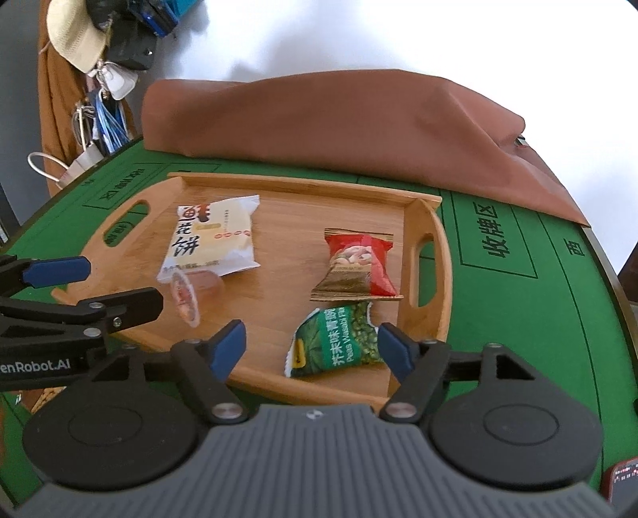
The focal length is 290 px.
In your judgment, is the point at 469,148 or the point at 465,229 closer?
the point at 465,229

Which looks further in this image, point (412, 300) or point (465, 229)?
point (465, 229)

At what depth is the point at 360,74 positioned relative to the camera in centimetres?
44.8

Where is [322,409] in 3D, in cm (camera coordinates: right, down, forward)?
(0.2, 3.4, 5.8)

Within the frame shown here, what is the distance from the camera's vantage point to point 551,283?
25.1 cm

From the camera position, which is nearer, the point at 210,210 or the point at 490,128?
the point at 210,210

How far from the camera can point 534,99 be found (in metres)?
0.615

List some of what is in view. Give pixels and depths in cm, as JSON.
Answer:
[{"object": "green pea packet", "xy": [339, 343], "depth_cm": 19.0}]

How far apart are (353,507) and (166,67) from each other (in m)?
1.297

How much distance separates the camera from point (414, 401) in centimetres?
6.1

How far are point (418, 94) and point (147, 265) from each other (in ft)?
1.590

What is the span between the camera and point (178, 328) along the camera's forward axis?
0.736ft

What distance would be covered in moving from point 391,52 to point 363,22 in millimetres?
122

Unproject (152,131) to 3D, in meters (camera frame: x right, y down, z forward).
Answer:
(-0.339, -0.255, 0.518)

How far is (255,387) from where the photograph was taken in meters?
0.174

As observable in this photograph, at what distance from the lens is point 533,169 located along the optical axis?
366mm

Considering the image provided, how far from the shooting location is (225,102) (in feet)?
1.501

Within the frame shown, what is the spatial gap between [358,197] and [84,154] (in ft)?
3.046
